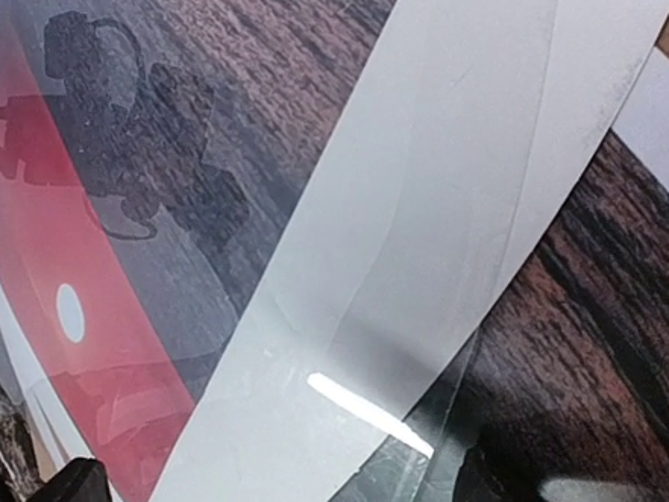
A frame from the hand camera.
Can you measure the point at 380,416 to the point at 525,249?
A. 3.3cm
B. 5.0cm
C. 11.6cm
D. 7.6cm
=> B
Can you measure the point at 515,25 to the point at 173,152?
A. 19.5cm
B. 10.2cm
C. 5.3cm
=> B
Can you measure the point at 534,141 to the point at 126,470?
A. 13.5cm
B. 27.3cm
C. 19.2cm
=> C
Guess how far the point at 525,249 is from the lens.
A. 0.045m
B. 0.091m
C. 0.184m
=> B
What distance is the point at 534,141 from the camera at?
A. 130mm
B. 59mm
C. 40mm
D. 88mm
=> D
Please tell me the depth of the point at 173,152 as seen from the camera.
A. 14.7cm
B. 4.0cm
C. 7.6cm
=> A
